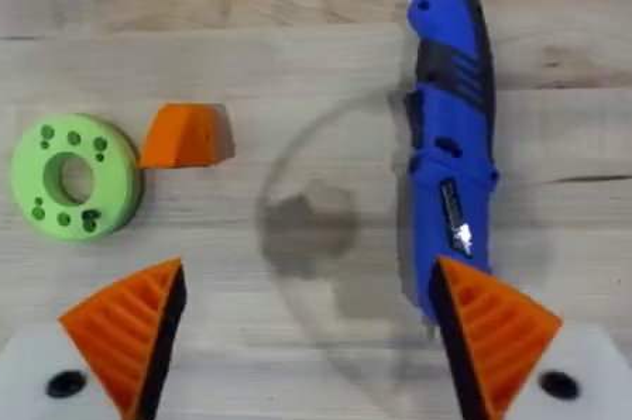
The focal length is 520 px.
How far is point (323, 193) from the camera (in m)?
0.36
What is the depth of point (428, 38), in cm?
30.9
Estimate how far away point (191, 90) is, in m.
0.36
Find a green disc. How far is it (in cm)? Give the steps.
Location: (69, 134)
Edges: (54, 117), (94, 238)
Span in the image = √((94 − 54)² + (238 − 117)²) = 127 px
True span ≈ 8.6 cm
Distance from the camera = focal length × true span ÷ span in the image = 520 × 8.6 ÷ 127 = 35.2 cm
